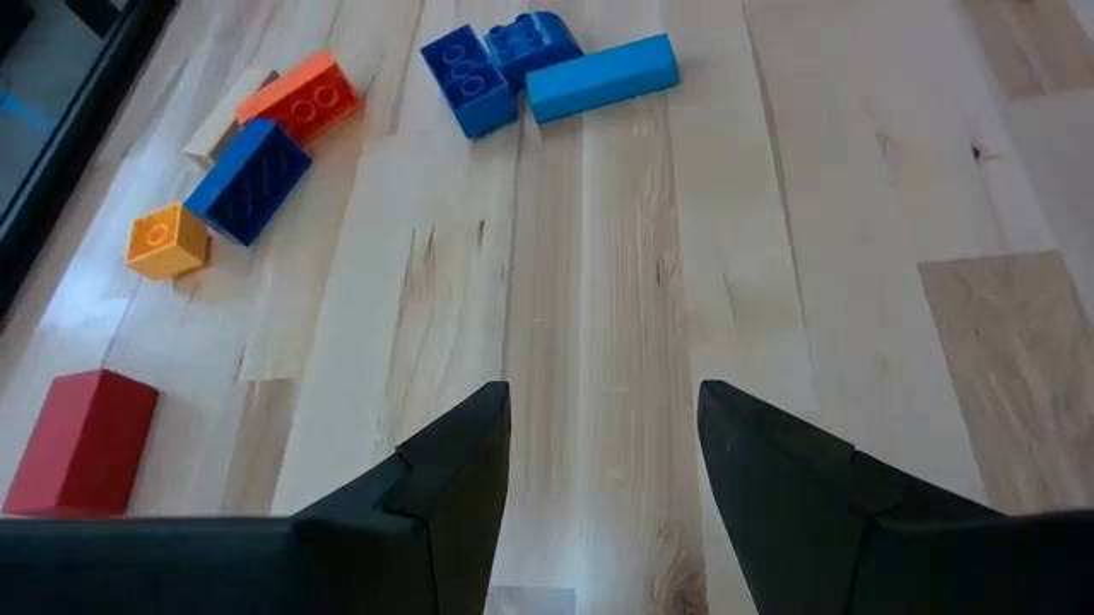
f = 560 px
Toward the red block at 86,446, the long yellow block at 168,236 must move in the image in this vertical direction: down.
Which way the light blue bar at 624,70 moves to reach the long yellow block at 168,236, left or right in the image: left.
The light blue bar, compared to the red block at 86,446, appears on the right side in the image.
